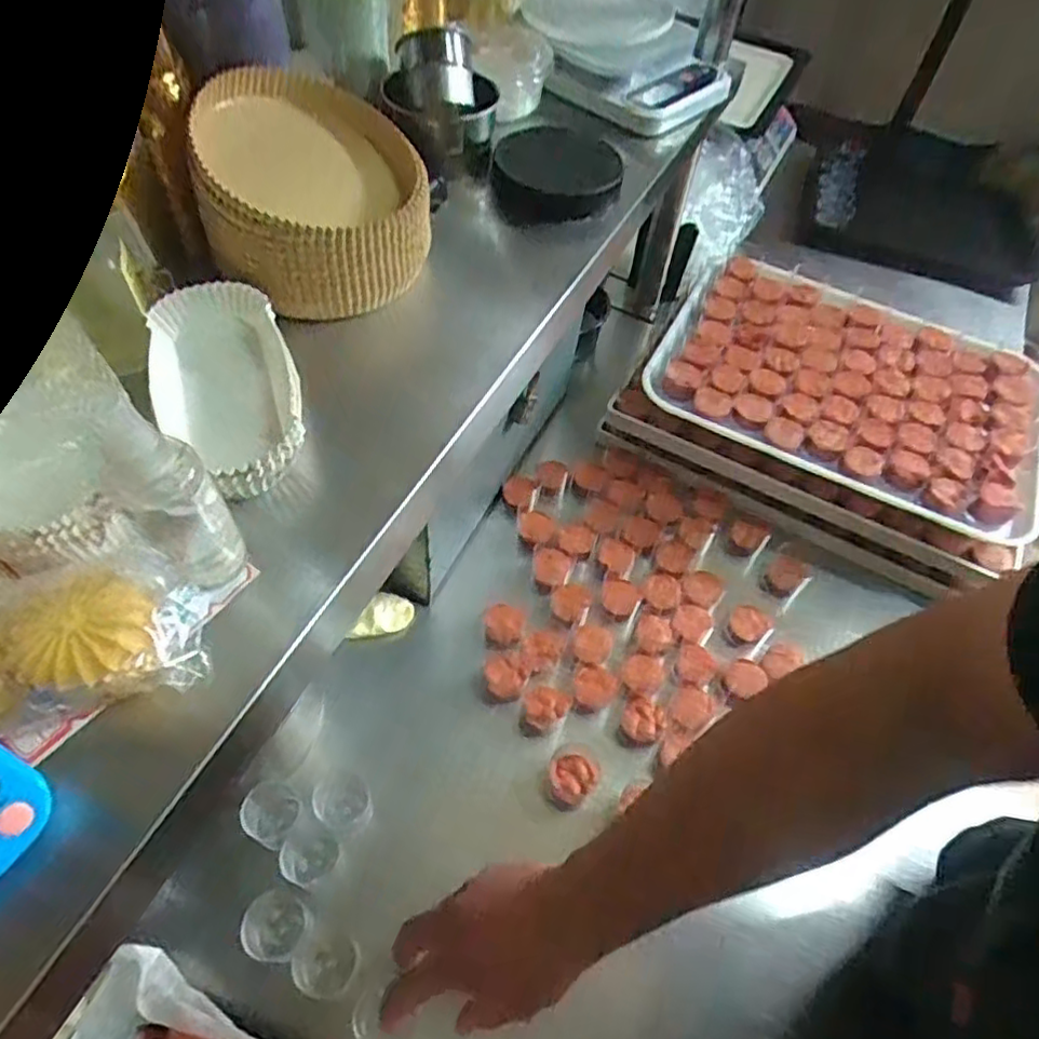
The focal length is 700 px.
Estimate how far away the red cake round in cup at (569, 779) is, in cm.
62.8
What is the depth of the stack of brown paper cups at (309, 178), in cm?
48.2
